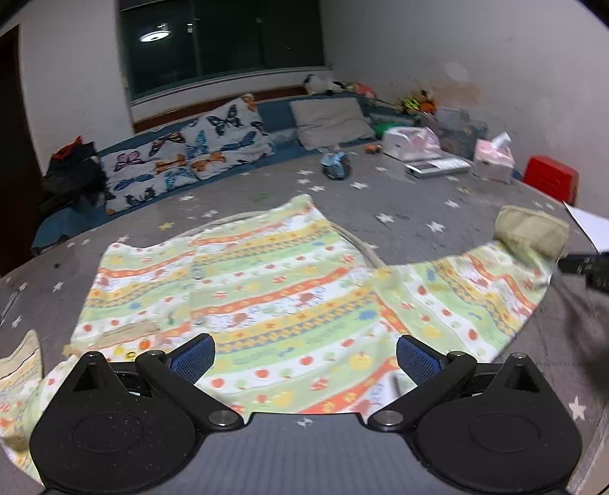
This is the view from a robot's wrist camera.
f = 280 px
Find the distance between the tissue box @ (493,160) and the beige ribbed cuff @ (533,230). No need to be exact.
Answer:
11 inches.
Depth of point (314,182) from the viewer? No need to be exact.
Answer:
19 inches.
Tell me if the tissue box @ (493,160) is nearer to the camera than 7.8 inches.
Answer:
No.
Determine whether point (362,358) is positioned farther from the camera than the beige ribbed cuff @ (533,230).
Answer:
No.
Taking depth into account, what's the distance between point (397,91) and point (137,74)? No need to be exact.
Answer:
90 inches.
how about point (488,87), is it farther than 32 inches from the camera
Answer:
Yes.
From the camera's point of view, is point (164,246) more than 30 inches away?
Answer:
No.
